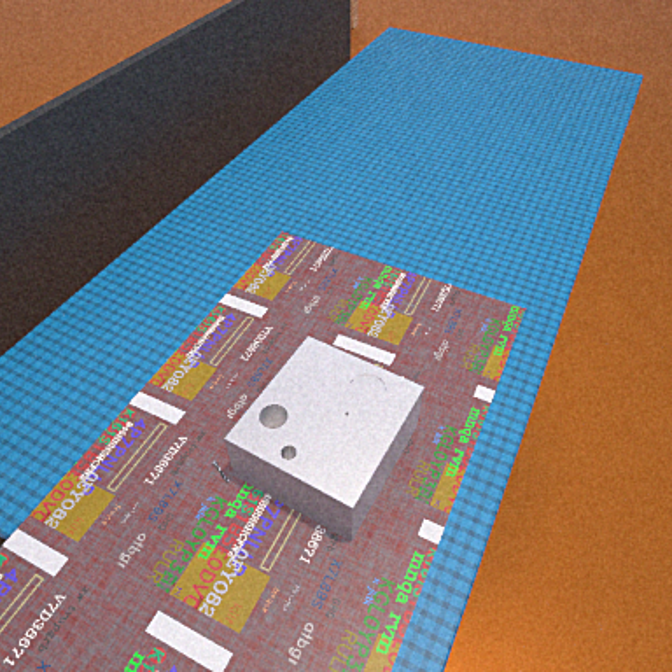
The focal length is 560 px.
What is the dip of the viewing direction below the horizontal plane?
48°

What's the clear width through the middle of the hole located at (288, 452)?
0.6 inches

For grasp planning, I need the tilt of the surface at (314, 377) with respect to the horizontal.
0°

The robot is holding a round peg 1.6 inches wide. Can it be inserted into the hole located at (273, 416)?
No

